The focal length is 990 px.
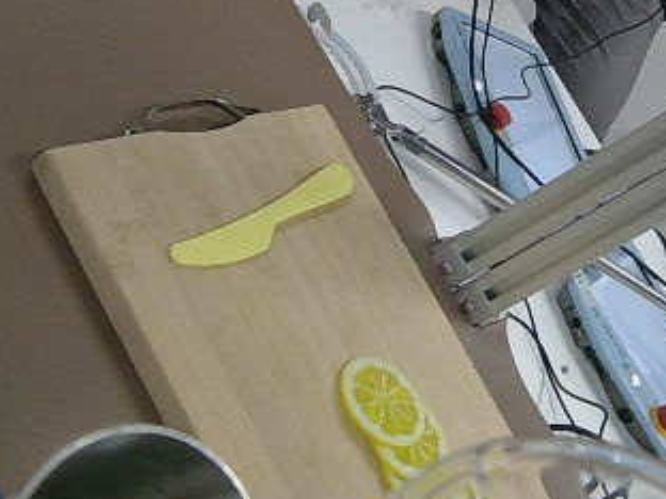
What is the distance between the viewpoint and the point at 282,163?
24.82 inches

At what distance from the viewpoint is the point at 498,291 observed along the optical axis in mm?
698

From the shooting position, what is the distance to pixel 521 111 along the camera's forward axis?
45.03 inches

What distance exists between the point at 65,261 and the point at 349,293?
0.180 m

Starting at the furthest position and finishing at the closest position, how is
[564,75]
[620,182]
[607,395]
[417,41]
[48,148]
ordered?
[564,75], [417,41], [607,395], [620,182], [48,148]

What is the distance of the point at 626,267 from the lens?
1149 mm

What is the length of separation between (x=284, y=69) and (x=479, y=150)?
389 millimetres

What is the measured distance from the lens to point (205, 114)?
62.3 cm

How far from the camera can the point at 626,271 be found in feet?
3.530

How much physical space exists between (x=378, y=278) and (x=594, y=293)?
494 millimetres

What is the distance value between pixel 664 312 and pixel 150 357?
823 mm

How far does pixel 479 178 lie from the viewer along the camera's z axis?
99.6cm

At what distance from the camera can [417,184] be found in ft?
3.121

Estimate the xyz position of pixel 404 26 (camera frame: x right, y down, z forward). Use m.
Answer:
(0.080, -0.253, 1.105)

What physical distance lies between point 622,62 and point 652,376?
0.615m

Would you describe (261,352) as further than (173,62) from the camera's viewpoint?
No

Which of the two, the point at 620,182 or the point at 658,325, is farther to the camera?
the point at 658,325

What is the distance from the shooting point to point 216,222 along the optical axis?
1.855 feet

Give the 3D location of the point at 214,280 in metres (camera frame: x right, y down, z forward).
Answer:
(-0.062, 0.016, 0.544)

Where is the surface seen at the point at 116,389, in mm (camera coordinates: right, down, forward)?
(-101, 66, 493)

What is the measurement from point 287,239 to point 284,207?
0.020m

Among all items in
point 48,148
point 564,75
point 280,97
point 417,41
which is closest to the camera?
point 48,148

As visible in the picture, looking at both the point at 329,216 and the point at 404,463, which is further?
the point at 329,216
